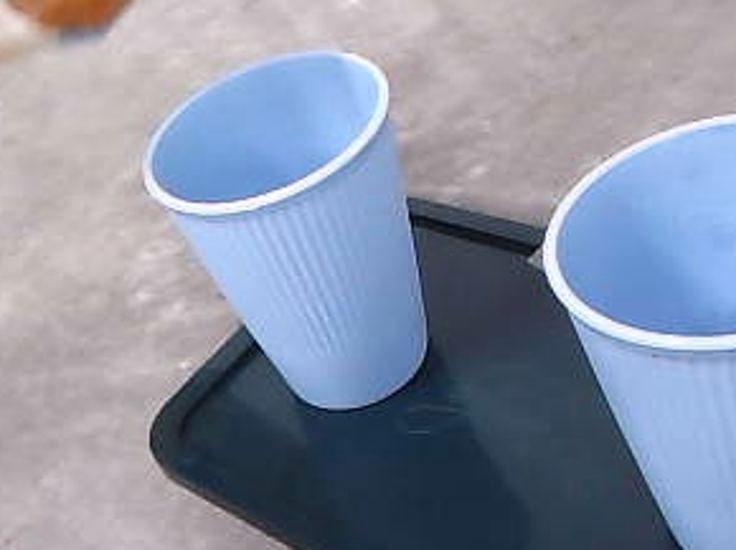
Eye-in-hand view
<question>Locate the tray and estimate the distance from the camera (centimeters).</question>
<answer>(491, 513), 35.6 cm</answer>
